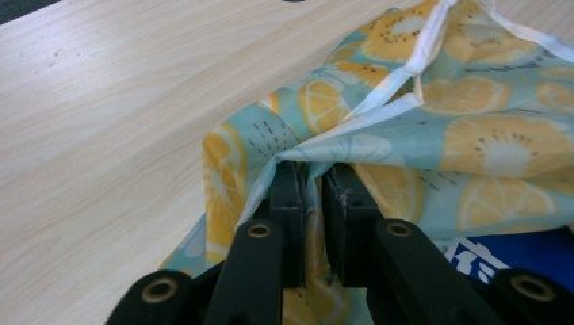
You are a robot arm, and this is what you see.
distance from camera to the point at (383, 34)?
The range from the camera to the point at (383, 34) is 14.5 centimetres.
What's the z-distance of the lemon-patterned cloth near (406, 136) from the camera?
The distance from the camera to the lemon-patterned cloth near (406, 136) is 10.1 centimetres.
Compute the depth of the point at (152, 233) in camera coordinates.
The depth of the point at (152, 233) is 17.5 centimetres.
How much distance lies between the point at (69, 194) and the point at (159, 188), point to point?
The segment joining the point at (69, 194) and the point at (159, 188) has a length of 5.3 centimetres.
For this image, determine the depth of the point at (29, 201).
From where the picture was taken, the point at (29, 201) is about 17.4 centimetres away.
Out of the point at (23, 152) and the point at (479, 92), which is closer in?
The nearer to the camera, of the point at (23, 152) and the point at (479, 92), is the point at (479, 92).
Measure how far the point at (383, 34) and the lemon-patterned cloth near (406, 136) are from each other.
From the point at (383, 34) to the lemon-patterned cloth near (406, 136) it is 7.0 centimetres.
